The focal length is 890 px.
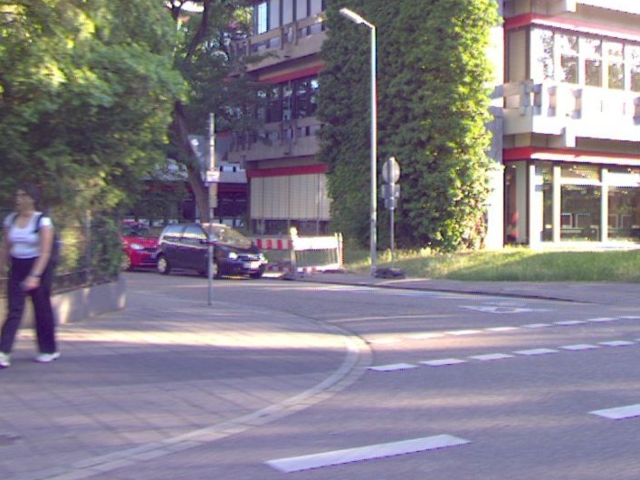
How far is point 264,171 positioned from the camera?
42784 mm

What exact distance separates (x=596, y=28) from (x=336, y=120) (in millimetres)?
9425

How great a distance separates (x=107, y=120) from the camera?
40.9 feet

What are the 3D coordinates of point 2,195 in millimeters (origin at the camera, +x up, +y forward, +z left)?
(514, 10549, 3852)

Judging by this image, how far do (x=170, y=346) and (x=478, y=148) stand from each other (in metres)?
19.7

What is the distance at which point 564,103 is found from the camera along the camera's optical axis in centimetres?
3071

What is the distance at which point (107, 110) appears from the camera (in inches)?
438

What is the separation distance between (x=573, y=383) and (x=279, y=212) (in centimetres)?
3377

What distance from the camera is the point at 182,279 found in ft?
76.2

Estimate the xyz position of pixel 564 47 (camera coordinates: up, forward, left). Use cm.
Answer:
(635, 3084, -830)

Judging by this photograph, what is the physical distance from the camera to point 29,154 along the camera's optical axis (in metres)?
11.0

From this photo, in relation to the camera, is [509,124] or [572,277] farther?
[509,124]

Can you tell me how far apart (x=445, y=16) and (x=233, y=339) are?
1820 cm

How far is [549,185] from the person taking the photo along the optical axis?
30331 mm

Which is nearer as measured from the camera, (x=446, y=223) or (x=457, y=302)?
(x=457, y=302)

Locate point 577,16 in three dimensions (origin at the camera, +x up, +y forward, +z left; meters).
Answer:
(7.28, 30.60, -8.70)

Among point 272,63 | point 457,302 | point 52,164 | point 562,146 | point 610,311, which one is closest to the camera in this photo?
point 52,164

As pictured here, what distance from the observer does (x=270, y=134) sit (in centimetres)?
3614

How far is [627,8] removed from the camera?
31.0 meters

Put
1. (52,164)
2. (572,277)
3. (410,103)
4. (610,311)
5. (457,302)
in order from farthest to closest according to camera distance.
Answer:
(410,103)
(572,277)
(457,302)
(610,311)
(52,164)

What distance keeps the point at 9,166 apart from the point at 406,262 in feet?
53.6

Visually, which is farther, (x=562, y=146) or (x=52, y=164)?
(x=562, y=146)

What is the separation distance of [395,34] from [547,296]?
496 inches
